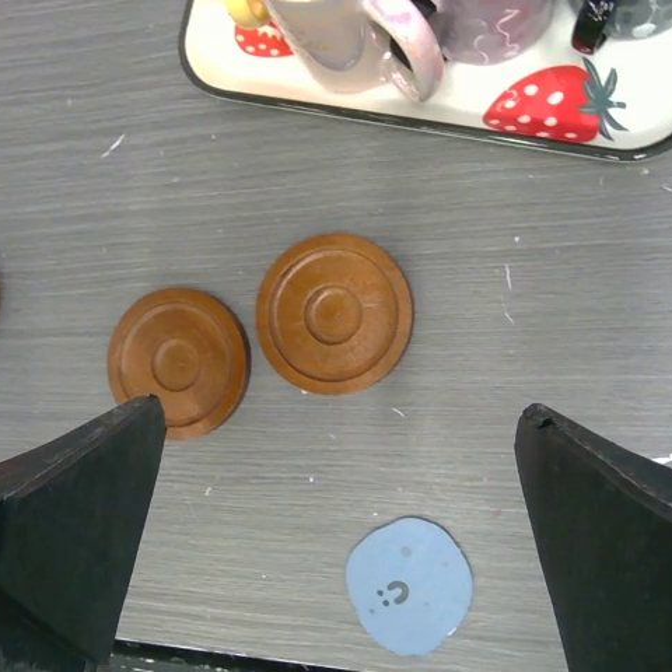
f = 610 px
Input: What's the camera depth reading for the light-blue coaster near (410, 587)?
(A) 39.9 cm
(B) 80.4 cm
(C) 9.8 cm
(D) 19.8 cm
Output: (A)
Input: Should you shift left or right to be lined up with the light-blue coaster near (410, 587)?
(A) right
(B) left
Output: (A)
Input: How far do the arm's fingertips sit from the tray near (658, 70)?
(A) 16.6 cm
(B) 34.9 cm
(C) 73.6 cm
(D) 155.2 cm
Output: (B)
